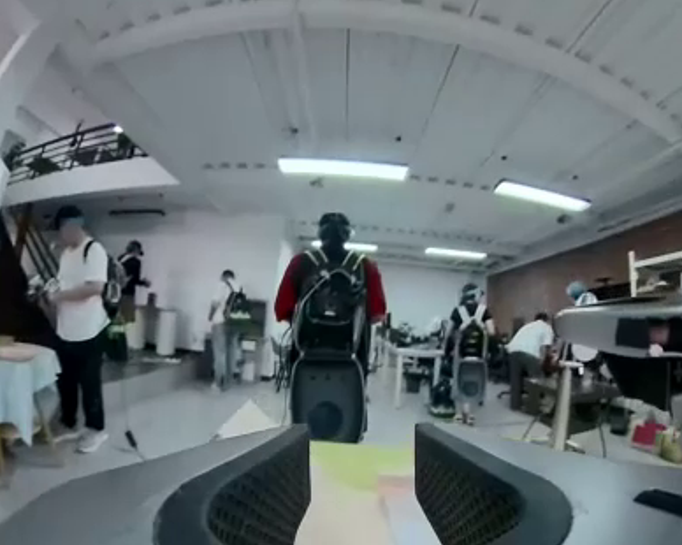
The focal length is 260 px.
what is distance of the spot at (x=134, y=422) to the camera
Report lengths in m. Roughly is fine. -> 1.9 m
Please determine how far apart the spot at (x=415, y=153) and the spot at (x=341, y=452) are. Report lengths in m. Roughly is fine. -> 2.9 m
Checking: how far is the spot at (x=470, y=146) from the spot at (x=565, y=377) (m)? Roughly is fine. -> 2.6 m
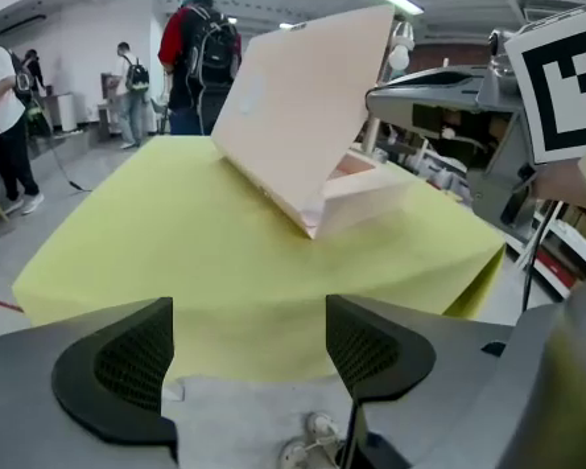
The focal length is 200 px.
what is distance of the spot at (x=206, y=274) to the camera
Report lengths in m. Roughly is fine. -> 0.2 m
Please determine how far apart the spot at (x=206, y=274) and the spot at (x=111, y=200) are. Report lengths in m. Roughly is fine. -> 0.2 m
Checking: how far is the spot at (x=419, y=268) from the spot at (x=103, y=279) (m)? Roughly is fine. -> 0.4 m
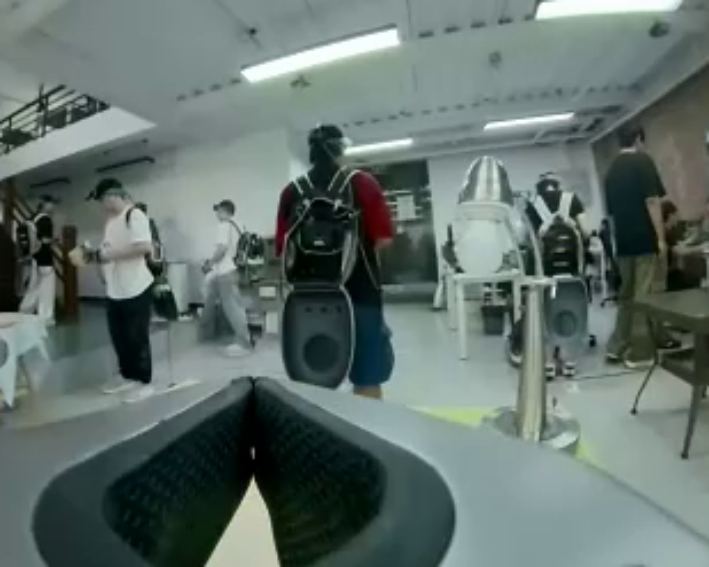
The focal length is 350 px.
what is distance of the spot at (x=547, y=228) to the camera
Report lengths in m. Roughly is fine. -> 2.4 m
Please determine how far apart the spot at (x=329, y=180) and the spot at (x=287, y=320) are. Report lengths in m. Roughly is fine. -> 0.7 m
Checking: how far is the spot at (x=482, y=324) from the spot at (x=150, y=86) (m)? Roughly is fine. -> 4.8 m
